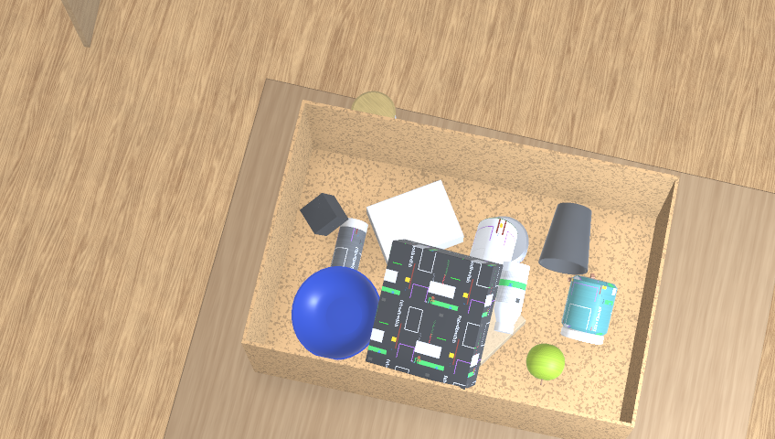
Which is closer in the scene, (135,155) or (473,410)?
(473,410)

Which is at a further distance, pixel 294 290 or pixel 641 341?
pixel 294 290

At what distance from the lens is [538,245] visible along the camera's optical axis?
2.777 metres

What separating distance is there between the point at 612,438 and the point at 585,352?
183 mm

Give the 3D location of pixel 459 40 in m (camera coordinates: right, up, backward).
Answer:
(0.168, 0.418, -3.902)

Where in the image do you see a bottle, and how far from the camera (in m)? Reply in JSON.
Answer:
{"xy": [510, 295], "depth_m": 2.594}

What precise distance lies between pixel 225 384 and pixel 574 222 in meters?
0.626

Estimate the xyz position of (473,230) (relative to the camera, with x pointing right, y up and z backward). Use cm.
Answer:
(14.4, -1.9, -278.6)

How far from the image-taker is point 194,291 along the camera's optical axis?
373.9 cm

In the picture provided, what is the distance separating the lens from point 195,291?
3.739 m

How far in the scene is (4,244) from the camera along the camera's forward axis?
377.7 centimetres

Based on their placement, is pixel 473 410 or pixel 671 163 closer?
pixel 473 410

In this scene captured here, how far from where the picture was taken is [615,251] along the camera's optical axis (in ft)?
9.096

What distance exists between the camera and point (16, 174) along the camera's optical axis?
12.547 feet

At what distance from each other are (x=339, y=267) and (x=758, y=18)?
1646 millimetres

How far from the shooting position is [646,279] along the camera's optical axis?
8.957ft

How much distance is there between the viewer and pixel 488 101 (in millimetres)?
3857

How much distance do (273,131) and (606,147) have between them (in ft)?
3.932

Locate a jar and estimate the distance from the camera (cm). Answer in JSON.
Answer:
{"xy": [588, 309], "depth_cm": 265.9}
